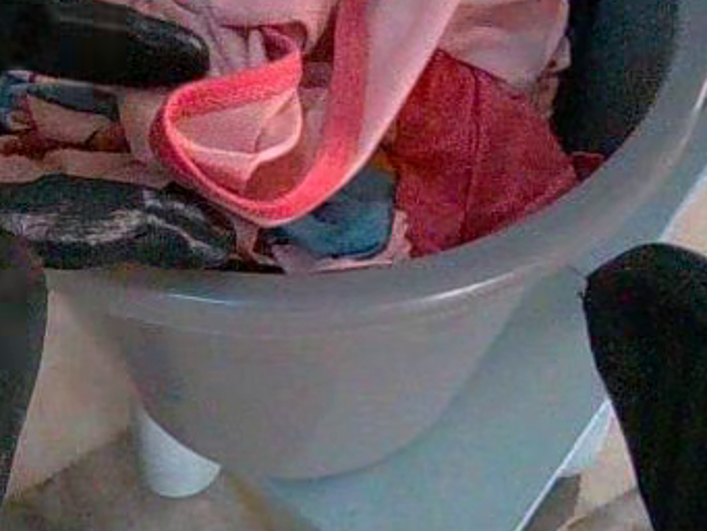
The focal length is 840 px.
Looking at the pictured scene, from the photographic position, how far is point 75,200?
0.620 ft

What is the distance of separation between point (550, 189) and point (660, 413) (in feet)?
0.665

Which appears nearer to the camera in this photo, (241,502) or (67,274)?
(67,274)

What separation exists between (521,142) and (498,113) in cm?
1.2

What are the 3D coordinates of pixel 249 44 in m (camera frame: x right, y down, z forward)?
(-0.033, -0.070, 0.262)

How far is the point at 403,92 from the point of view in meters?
0.254

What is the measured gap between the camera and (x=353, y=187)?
10.01 inches

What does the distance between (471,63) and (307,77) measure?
5.7cm

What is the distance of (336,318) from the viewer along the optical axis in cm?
20.6

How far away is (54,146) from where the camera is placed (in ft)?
0.837

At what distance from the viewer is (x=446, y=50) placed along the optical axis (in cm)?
27.8

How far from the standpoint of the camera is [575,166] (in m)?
0.298

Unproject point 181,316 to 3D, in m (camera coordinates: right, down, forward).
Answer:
(-0.044, 0.013, 0.209)

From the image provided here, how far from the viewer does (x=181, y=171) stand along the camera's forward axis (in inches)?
8.49

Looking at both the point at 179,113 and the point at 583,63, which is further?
the point at 583,63

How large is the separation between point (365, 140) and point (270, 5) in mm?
60

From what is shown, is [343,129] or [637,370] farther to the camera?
[343,129]
